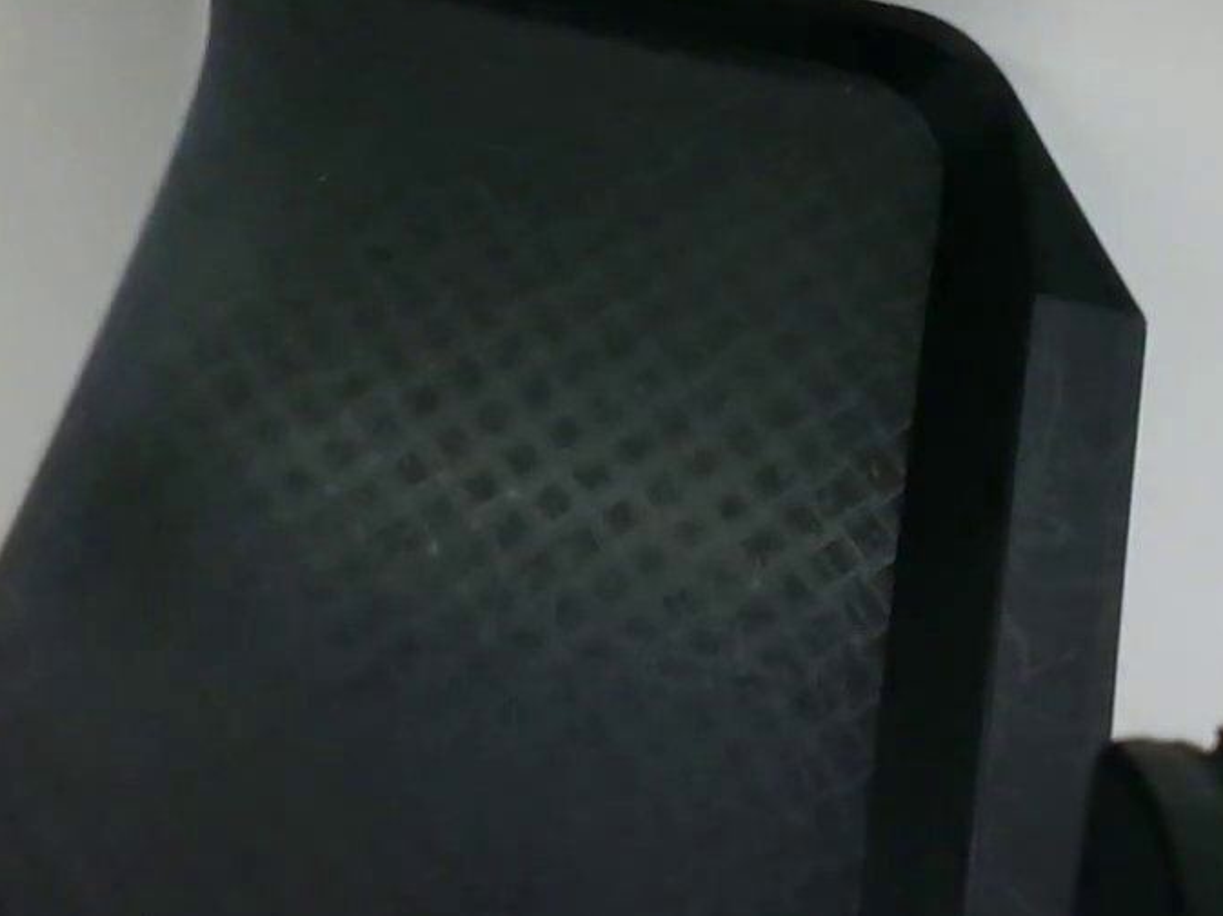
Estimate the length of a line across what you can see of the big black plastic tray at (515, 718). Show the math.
Real size ≈ 21.7 cm
Edge pixels: (50, 459), (1118, 588)
Size in the image = sqrt((1118 - 50)^2 + (588 - 459)^2) = 1076 px
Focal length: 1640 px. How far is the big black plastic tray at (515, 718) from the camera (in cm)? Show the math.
Depth = focal length * real size / size in the image = 1640 * 21.7 / 1076 = 33.1 cm
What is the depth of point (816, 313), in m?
0.36
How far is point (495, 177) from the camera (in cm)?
35.9
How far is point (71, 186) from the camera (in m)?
0.34
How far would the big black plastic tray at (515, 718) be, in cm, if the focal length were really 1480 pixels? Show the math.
Depth = focal length * real size / size in the image = 1480 * 21.7 / 1076 = 29.8 cm
